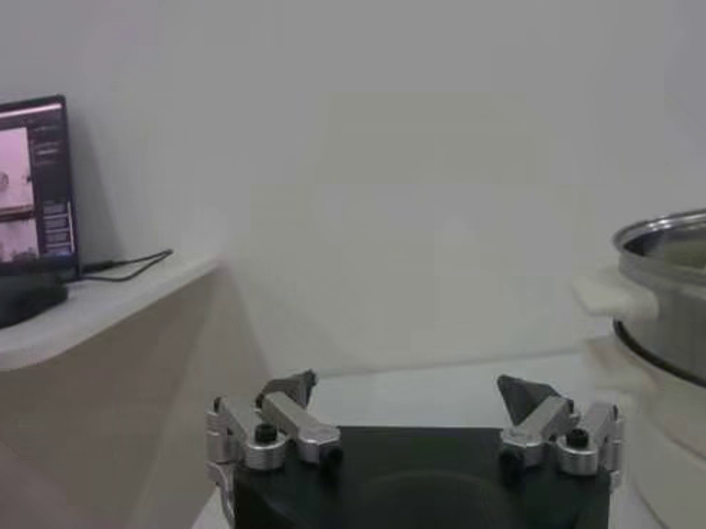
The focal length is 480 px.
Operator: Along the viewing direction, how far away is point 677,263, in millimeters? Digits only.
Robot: 421
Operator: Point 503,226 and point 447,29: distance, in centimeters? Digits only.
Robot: 27.4
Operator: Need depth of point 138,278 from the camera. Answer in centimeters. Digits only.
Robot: 61.1
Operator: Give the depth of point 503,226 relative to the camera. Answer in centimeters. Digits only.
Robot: 65.5
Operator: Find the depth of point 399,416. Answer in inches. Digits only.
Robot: 22.8
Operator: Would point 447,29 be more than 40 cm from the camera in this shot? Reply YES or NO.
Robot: YES
